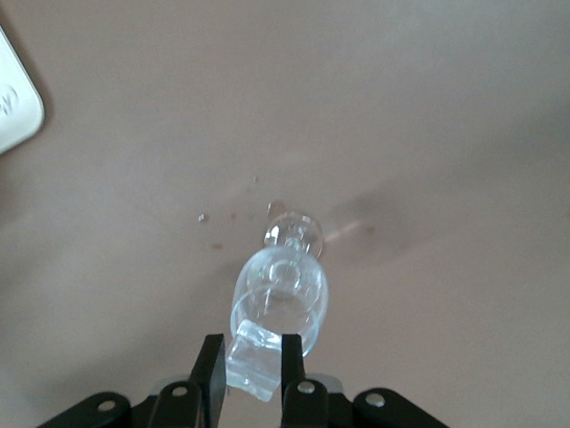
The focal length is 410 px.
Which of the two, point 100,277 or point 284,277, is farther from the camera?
point 100,277

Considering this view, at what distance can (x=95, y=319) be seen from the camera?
21.27 inches

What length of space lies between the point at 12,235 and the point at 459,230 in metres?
0.562

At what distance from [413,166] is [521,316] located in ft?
0.731

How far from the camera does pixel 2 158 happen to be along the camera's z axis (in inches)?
19.50

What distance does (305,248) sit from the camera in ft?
1.584

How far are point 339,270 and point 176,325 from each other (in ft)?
0.740

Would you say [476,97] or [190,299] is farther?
[190,299]

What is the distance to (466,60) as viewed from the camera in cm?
41.4

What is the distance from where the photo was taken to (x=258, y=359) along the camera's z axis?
0.177m

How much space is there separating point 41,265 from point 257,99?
14.25 inches

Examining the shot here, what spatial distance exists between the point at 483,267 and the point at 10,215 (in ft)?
1.938

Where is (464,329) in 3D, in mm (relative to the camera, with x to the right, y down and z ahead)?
(216, 139, 489)

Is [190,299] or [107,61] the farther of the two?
[190,299]

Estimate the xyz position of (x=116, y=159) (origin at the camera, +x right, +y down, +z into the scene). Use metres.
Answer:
(-0.203, -0.066, 0.481)

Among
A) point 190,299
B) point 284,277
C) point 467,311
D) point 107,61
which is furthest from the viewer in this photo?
point 190,299

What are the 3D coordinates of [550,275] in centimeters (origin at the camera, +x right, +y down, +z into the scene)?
(30.2, 7.0, 46.1)

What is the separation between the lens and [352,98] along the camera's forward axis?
43.6 cm

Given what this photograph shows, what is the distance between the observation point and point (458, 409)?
517mm

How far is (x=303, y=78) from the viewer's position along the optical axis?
0.436 m

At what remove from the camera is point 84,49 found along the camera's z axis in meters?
0.453

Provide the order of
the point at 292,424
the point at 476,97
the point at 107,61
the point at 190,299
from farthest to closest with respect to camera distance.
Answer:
1. the point at 190,299
2. the point at 107,61
3. the point at 476,97
4. the point at 292,424

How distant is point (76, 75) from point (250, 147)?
0.219 m
